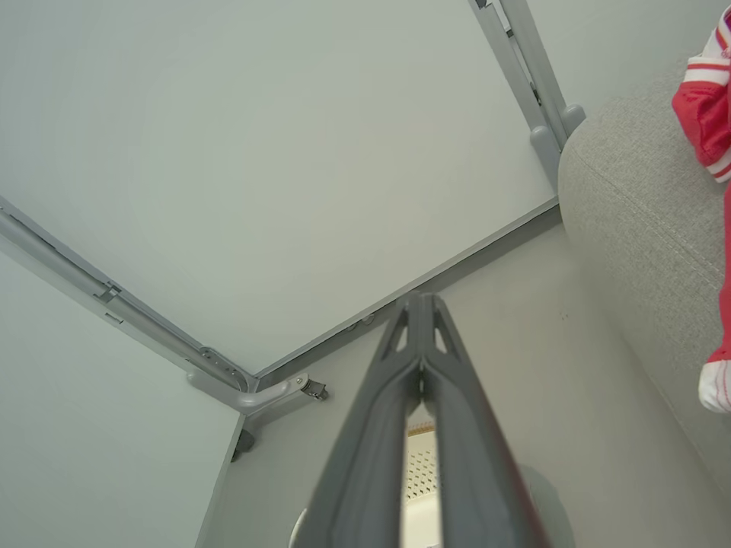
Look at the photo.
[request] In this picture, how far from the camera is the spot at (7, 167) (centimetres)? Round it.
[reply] About 77 centimetres.
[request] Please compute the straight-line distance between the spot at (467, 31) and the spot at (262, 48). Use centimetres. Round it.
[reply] About 35 centimetres.
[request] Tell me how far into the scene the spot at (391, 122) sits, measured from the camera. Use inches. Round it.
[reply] About 27 inches.
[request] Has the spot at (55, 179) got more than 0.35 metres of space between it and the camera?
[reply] Yes.
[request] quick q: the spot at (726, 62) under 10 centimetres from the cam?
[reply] No.
